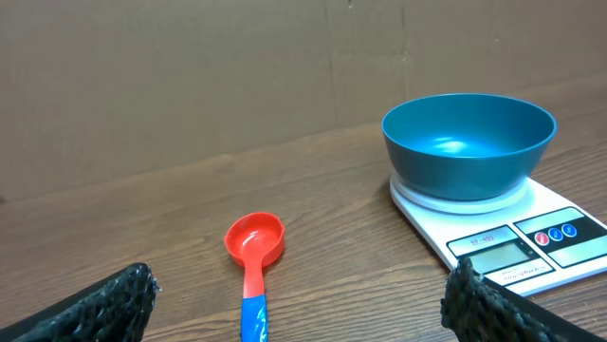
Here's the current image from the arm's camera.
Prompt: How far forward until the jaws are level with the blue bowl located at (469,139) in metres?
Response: 0.306

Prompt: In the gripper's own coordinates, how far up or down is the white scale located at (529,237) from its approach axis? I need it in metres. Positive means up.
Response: -0.109

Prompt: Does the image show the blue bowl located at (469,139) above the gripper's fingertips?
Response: yes

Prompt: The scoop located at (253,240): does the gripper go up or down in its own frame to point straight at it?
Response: down

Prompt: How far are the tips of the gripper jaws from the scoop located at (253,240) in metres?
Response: 0.266

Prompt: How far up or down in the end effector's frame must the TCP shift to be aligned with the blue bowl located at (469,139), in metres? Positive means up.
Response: -0.065

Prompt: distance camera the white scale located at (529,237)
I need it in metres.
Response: 0.285

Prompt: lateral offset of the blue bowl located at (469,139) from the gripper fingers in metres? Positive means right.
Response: +0.213

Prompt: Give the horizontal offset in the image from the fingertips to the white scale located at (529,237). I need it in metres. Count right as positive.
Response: +0.211

